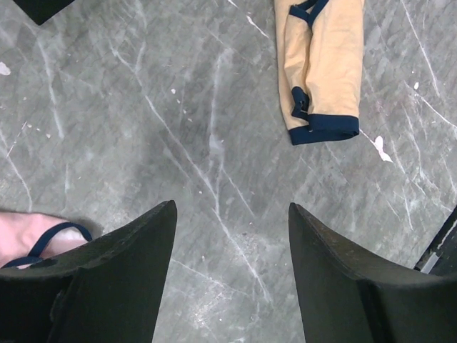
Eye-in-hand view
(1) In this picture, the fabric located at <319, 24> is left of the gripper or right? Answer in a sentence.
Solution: Aligning the TCP with the fabric located at <319, 24> requires a shift to the right.
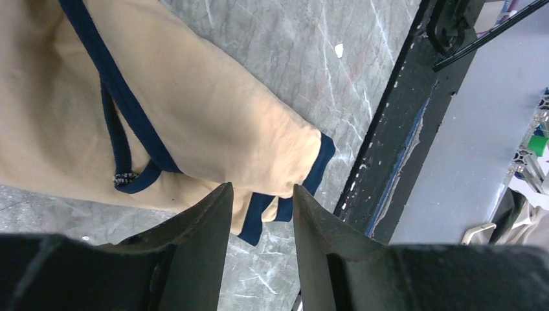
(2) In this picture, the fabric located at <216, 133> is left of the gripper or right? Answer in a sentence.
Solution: Aligning the TCP with the fabric located at <216, 133> requires a shift to the left.
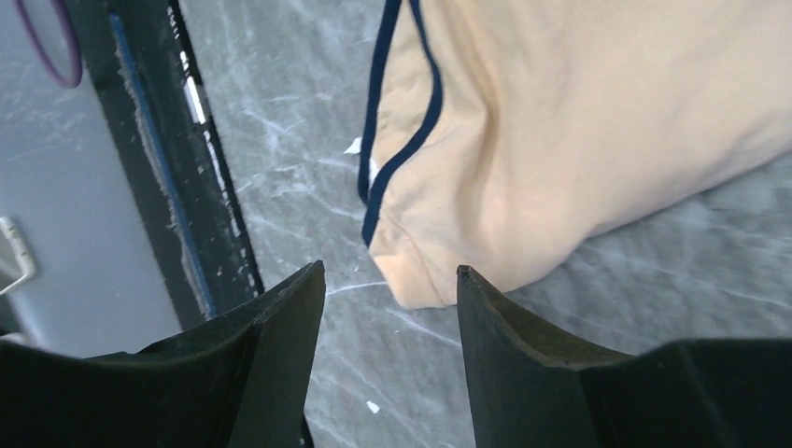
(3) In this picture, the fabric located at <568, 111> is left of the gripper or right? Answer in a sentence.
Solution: Aligning the TCP with the fabric located at <568, 111> requires a shift to the right.
